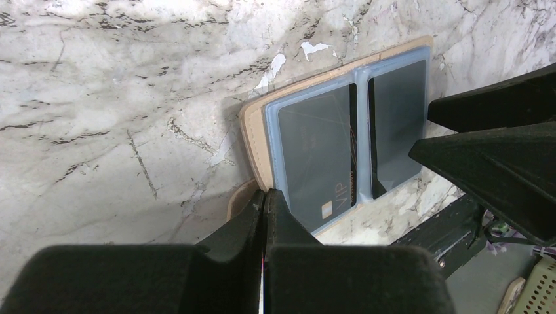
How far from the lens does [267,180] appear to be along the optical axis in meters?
0.15

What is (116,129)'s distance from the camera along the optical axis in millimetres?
108

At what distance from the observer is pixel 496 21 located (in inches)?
9.53

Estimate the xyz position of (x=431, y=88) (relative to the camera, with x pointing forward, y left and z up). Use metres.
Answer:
(0.218, -0.116, 0.056)

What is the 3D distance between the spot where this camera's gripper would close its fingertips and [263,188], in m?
0.004

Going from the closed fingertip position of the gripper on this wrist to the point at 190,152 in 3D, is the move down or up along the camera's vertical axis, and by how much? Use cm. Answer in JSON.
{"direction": "up", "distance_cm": 2.2}

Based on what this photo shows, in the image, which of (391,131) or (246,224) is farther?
(391,131)

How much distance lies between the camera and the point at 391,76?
0.18 metres

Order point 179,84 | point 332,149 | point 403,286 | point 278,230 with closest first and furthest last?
point 403,286 → point 278,230 → point 179,84 → point 332,149

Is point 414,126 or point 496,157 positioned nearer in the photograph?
point 496,157

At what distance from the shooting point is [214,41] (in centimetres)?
11.8

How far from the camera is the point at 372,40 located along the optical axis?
168 millimetres

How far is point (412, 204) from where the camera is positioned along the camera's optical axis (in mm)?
259

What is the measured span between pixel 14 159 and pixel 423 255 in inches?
4.81

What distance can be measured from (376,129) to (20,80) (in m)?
0.17

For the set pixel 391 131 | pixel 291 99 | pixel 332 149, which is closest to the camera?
pixel 291 99

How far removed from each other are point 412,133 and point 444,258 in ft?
0.71

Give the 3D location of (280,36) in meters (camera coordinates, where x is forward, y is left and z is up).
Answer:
(0.134, 0.000, 0.059)

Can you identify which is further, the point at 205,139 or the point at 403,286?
the point at 205,139

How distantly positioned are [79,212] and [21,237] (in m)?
0.02

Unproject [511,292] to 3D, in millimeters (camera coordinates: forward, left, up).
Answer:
(612, -503, -287)

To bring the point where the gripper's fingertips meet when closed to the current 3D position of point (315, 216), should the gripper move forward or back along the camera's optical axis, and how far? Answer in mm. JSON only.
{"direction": "forward", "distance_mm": 27}

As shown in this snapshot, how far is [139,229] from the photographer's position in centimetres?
12.5

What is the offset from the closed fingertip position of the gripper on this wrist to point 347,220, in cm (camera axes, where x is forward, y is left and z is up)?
(6.1, -5.6, -2.6)

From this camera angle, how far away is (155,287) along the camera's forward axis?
0.03 meters

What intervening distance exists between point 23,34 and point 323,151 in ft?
0.44

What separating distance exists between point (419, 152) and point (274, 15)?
4.49 inches
